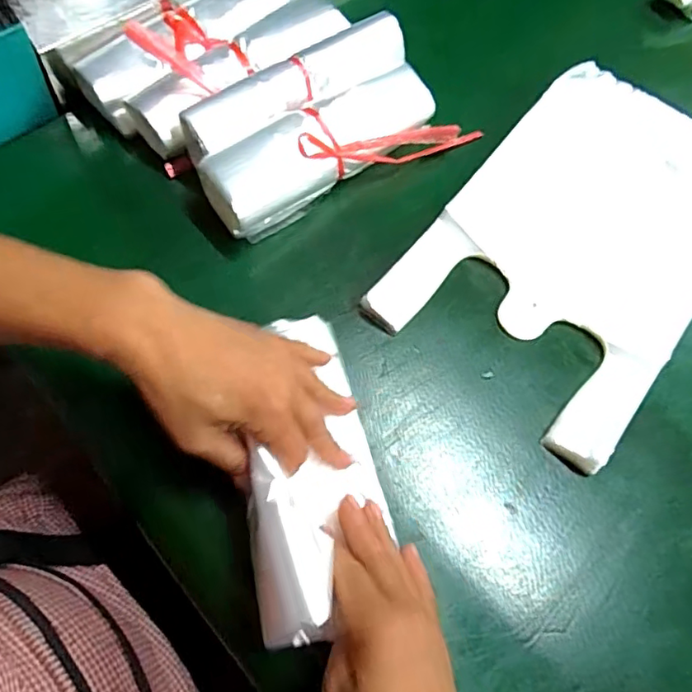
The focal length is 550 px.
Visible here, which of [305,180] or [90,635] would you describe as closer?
[90,635]

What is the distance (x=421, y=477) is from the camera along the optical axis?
1.239 ft

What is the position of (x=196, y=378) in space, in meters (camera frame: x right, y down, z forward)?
(-0.077, 0.017, 0.277)

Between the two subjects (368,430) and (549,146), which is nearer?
(368,430)

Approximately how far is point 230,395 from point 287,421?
35mm

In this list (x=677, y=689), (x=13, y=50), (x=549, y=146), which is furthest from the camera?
(x=549, y=146)

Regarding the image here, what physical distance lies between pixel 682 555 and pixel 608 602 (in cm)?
6.3

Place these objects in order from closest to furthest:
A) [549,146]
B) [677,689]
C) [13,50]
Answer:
[677,689] → [13,50] → [549,146]

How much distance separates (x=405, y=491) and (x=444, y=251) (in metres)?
0.190

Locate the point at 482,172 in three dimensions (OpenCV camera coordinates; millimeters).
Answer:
(111, -144, 473)

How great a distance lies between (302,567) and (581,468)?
0.207 meters

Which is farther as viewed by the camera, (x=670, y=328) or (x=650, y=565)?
(x=670, y=328)

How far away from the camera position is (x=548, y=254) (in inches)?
17.73

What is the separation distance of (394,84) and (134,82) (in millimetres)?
223

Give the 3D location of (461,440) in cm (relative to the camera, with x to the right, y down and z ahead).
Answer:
(7.9, 6.6, 39.0)

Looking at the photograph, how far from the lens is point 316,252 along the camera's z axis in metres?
0.452

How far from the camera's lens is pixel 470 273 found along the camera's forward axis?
0.443 metres

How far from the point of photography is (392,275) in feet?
1.398

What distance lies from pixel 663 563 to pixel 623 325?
0.548 feet

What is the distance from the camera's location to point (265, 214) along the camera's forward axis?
0.418m

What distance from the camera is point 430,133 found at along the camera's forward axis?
467mm

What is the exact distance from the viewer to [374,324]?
1.367 feet

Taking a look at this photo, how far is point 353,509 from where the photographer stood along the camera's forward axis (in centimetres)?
33.7
